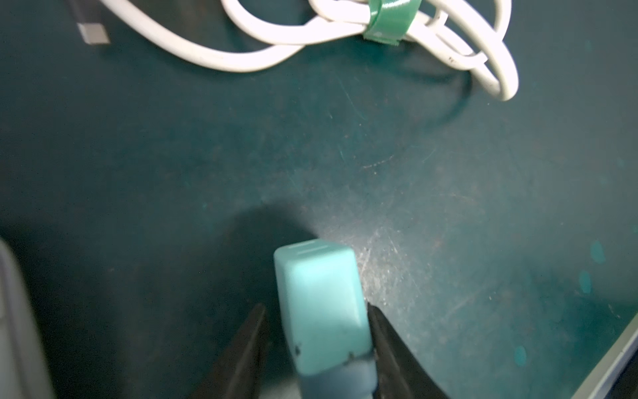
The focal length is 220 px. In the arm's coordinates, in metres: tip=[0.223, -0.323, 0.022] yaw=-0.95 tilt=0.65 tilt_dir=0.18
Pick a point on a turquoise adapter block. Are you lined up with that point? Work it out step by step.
Turquoise adapter block: pixel (319, 293)
Where the gripper would land, going straight down: (315, 319)
Offset right in the picture ≈ -0.006 m
Offset up in the picture ≈ 0.018 m
Picture right, in the arm's axes = (cos(yaw), sin(yaw)) = (cos(-0.95), sin(-0.95)) = (0.582, -0.813)
Picture up, in the arm's axes = (-sin(yaw), cos(yaw)) = (0.813, 0.582)
Move = offset right × picture right + offset up × picture up = -0.006 × (0.582, -0.813) + 0.018 × (0.813, 0.582) = (0.011, 0.015) m
Goal = tip + move = (0.223, -0.323) + (0.011, 0.015) = (0.234, -0.308) m
Distance to move = √(0.011² + 0.015²) = 0.019 m
Lined up (within 0.02 m)? 0.019 < 0.02, so yes
